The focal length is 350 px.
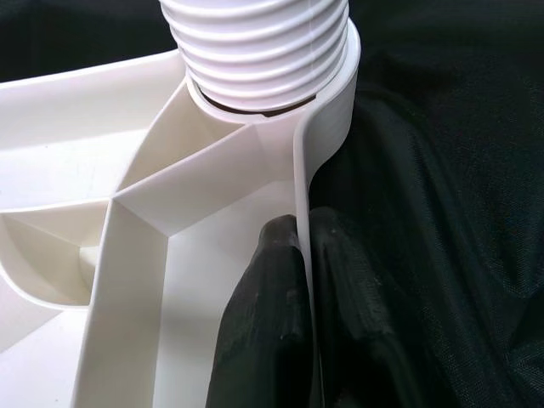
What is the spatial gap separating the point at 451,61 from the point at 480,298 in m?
0.095

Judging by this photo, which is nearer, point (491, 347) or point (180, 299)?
point (491, 347)

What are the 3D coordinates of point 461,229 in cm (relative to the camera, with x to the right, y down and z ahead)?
(6.0, 0.8, 11.0)

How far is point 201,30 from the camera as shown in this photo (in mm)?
90

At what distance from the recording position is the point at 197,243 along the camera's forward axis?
0.469ft

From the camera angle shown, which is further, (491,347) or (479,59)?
(479,59)

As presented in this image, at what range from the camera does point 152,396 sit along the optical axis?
0.118 metres

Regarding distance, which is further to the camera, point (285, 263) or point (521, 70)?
point (521, 70)

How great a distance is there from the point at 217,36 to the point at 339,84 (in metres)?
0.041

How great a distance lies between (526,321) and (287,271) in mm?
80

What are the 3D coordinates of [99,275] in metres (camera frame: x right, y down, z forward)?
(-0.056, 0.023, 0.108)

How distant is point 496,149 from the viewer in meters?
0.117

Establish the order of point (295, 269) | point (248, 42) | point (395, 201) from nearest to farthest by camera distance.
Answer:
point (295, 269), point (248, 42), point (395, 201)

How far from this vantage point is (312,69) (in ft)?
0.305

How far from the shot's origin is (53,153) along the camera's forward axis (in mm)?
201

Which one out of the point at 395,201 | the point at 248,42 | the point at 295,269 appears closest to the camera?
the point at 295,269

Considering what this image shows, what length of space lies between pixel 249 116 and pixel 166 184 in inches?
1.51

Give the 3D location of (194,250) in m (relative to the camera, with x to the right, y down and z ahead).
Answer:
(-0.033, 0.019, 0.142)

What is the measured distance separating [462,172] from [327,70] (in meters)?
0.059

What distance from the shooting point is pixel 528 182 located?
4.32 inches

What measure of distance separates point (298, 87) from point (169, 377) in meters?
0.107

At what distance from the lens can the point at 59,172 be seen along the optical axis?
0.633ft

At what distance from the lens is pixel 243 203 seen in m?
0.144
